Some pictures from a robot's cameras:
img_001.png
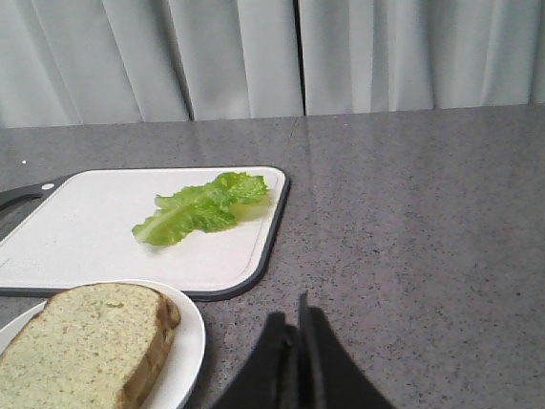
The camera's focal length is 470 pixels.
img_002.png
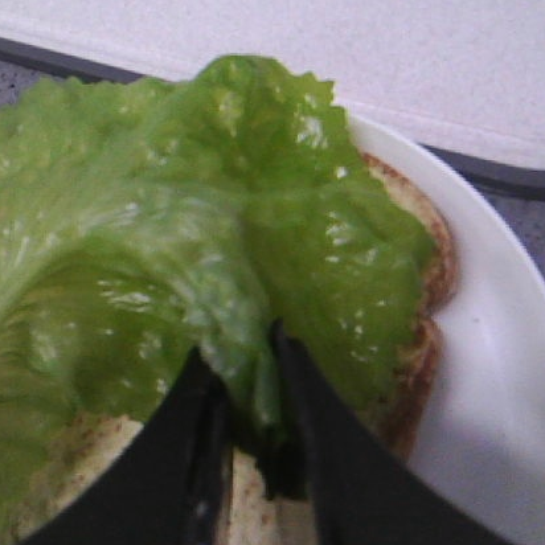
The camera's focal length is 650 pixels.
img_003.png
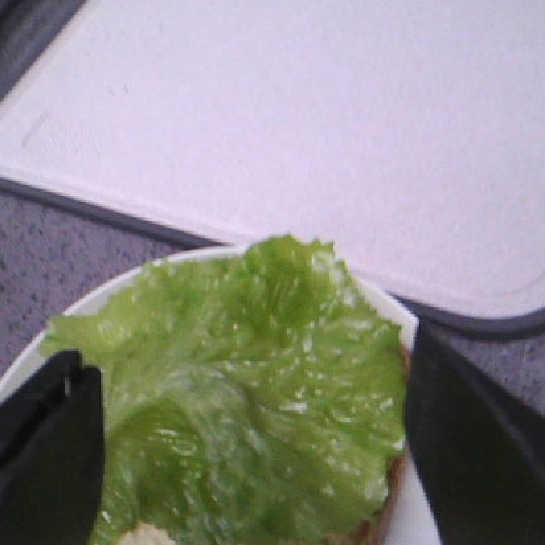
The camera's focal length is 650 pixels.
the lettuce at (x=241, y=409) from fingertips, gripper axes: 0 centimeters left, 5 centimeters down, 7 centimeters forward
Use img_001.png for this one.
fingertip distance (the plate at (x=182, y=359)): 26 centimeters
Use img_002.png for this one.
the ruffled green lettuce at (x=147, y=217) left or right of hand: Left
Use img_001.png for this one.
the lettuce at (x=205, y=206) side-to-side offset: 10 centimeters left
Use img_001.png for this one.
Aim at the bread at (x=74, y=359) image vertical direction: Down
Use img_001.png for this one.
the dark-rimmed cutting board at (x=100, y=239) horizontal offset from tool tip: 21 centimeters left
